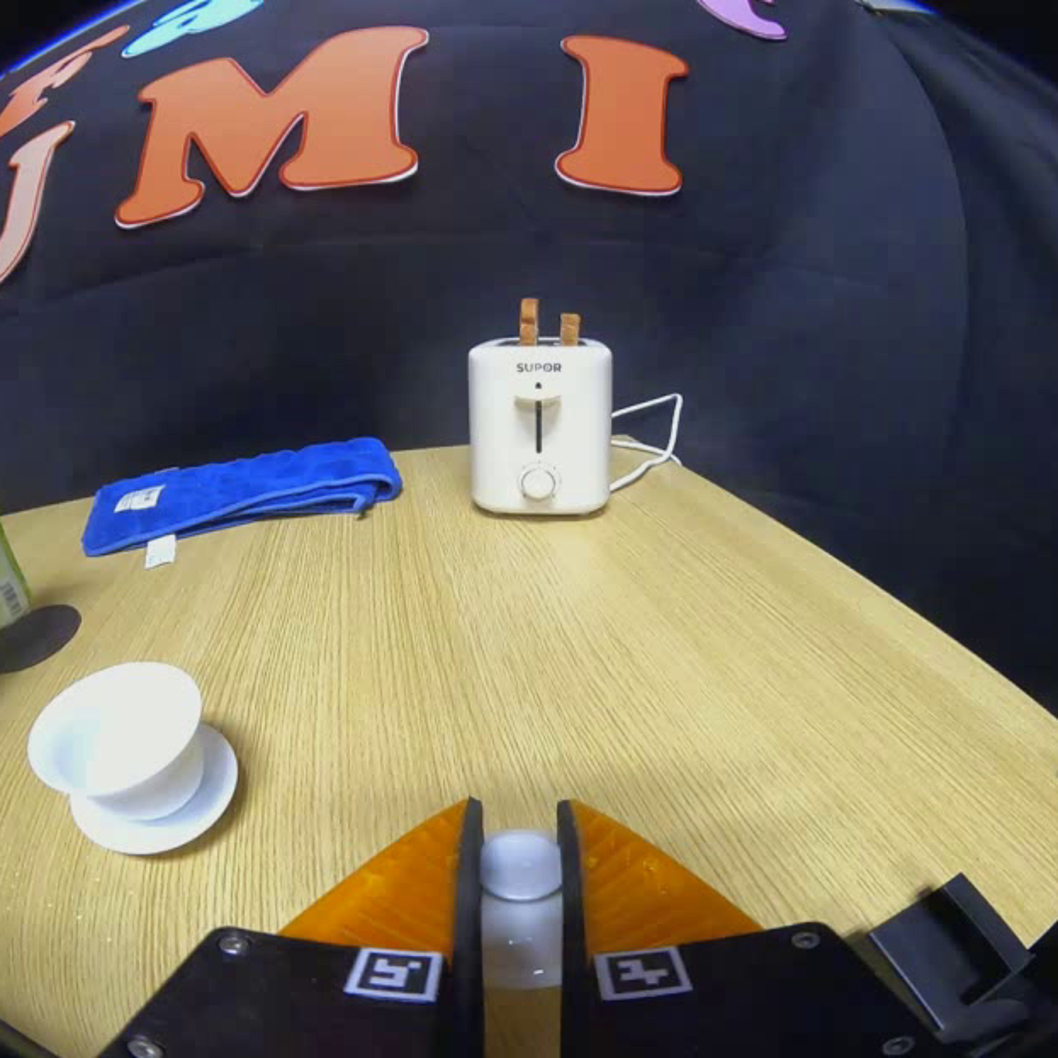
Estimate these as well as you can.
If a reach ended at the white teacup instead of the white toaster, which way must the arm go to fix it, right or left?
Right
Is the x-value of the white teacup larger than that of the white toaster in the image?
No
Pushing the blue towel near (x=330, y=478) leftward: does that bring it nearer the image centre?
No
Assuming grippers parked at each side edge of the image and the closer one picks things up, will the right gripper pick up the blue towel near (x=330, y=478)?
No
